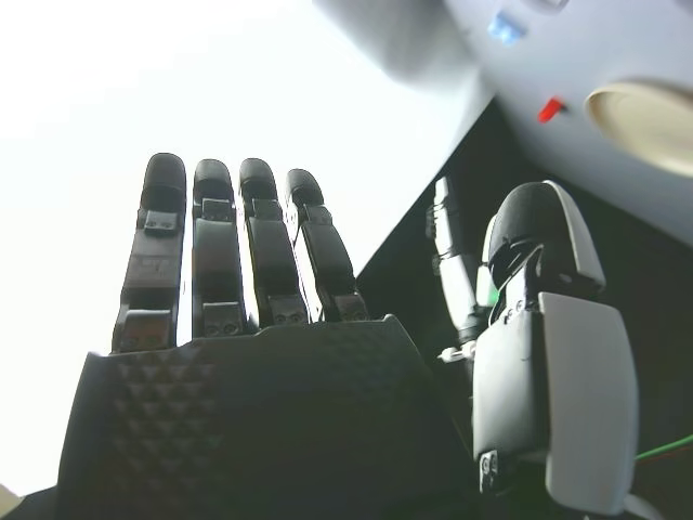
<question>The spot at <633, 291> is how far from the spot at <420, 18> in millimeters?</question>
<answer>592</answer>
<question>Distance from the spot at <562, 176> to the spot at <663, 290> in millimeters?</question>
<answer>271</answer>
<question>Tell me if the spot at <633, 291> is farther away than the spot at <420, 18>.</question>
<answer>Yes</answer>
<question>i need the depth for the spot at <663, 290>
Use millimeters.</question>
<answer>579</answer>
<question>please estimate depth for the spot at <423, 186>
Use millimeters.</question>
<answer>585</answer>
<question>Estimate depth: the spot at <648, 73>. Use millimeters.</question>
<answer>266</answer>
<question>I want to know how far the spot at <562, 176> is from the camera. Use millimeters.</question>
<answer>661</answer>
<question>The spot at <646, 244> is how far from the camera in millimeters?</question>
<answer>603</answer>
